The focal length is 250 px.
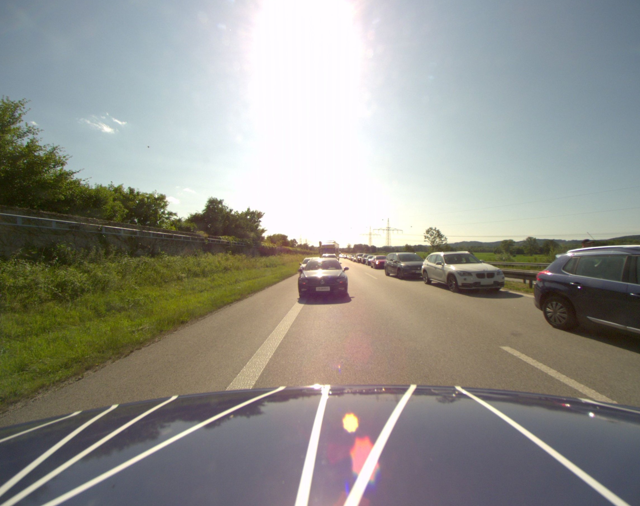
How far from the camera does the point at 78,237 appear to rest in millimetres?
9047

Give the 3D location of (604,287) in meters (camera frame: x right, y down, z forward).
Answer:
(4.93, 0.60, 4.23)

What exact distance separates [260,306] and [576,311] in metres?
7.85

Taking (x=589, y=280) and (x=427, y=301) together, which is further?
(x=427, y=301)

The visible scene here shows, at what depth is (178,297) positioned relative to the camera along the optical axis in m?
10.3

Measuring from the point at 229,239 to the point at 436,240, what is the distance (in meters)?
59.5

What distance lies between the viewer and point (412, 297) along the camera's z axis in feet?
30.7

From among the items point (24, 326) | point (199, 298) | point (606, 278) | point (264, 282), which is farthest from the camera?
point (264, 282)

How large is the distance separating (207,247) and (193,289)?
707 cm

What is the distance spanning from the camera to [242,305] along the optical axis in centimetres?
910

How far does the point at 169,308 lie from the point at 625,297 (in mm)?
10525

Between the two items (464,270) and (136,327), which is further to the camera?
(464,270)

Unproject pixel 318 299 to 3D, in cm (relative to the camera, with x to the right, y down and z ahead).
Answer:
(-2, 178, 975)

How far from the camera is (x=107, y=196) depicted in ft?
36.1

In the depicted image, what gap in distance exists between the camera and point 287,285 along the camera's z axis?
1462cm

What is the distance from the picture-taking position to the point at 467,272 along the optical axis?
905 centimetres

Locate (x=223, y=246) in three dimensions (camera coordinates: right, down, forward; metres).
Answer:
(-7.59, -0.49, 20.50)

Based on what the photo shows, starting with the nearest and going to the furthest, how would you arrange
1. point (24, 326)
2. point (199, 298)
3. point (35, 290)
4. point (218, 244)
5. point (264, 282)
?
1. point (24, 326)
2. point (35, 290)
3. point (199, 298)
4. point (264, 282)
5. point (218, 244)

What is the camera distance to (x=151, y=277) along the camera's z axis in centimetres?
1049

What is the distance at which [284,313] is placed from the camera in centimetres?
755

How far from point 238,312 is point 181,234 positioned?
30.8ft

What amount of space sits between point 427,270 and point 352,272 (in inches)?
441

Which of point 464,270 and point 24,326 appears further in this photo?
point 464,270
